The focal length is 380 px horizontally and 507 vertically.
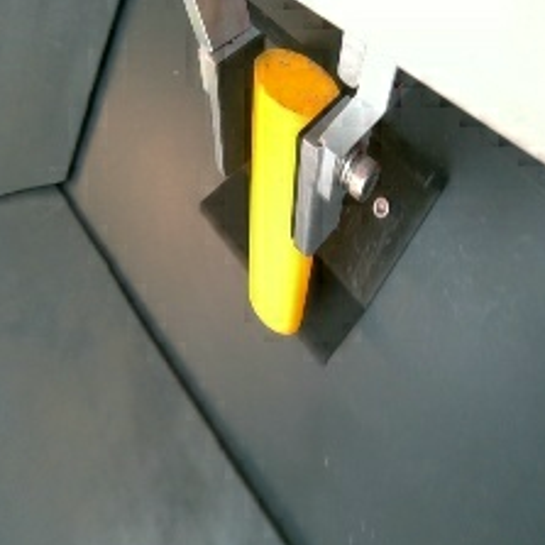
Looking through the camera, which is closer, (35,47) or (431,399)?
(431,399)

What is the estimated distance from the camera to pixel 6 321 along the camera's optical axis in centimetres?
34.4

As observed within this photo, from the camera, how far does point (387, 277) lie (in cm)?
24.6

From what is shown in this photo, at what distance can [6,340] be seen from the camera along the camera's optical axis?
13.28 inches

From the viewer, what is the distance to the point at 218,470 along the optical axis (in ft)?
1.010

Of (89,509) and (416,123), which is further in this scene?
(89,509)

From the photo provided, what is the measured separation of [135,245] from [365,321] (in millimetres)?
219

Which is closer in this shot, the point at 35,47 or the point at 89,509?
the point at 89,509

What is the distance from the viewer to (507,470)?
0.742ft

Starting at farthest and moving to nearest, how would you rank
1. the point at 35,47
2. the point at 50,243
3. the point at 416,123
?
the point at 50,243 → the point at 35,47 → the point at 416,123

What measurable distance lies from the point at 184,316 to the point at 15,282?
17.5cm

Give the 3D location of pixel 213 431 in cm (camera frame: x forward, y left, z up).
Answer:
(32.7, 5.0, -10.2)

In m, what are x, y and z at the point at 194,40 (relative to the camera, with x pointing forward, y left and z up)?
(0.300, 0.063, 0.140)

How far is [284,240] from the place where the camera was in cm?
15.7

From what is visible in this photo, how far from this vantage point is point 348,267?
0.252 metres

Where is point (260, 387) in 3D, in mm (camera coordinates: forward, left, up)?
(302, 10, -68)

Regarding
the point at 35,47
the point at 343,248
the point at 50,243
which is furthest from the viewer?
the point at 50,243

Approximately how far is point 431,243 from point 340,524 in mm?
164

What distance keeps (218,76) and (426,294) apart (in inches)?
6.68

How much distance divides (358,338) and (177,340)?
16.5 centimetres

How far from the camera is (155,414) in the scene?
322 mm

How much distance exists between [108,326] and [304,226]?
281 millimetres

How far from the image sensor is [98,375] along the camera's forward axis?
331 mm
